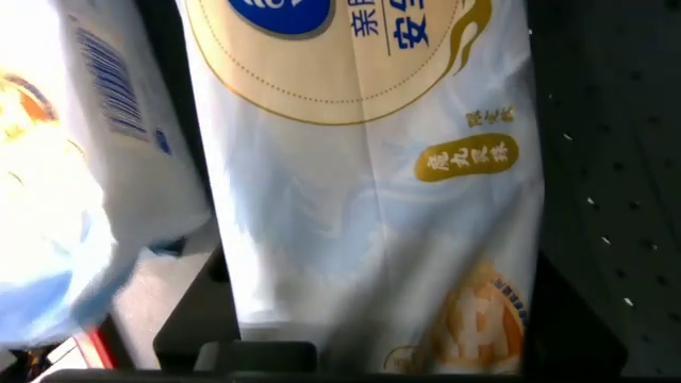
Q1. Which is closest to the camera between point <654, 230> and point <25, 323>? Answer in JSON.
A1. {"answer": "point <25, 323>"}

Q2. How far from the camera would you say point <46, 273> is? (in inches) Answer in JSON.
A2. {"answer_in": 3.5}

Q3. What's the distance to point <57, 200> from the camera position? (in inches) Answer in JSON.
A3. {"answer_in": 3.5}

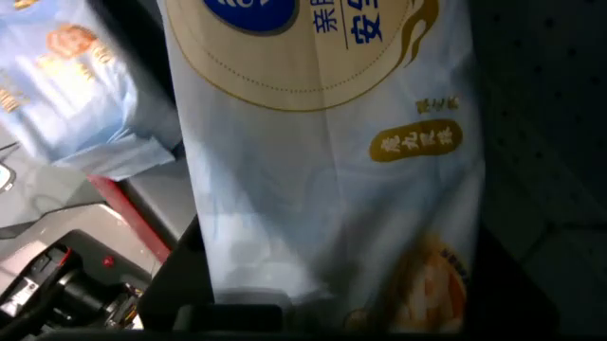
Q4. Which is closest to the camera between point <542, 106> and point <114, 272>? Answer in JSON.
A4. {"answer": "point <542, 106>"}

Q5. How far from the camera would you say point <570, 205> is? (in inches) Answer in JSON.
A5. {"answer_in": 10.8}

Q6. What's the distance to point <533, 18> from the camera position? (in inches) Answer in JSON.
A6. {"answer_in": 8.5}

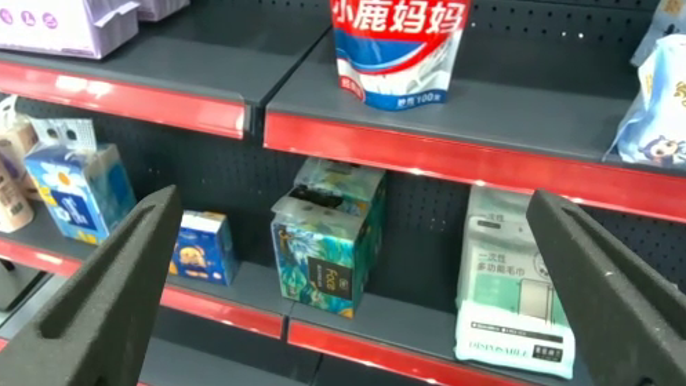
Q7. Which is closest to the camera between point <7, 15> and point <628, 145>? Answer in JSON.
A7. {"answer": "point <628, 145>"}

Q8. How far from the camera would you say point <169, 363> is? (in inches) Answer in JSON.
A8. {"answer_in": 38.5}

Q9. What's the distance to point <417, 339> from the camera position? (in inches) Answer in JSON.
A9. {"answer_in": 28.0}

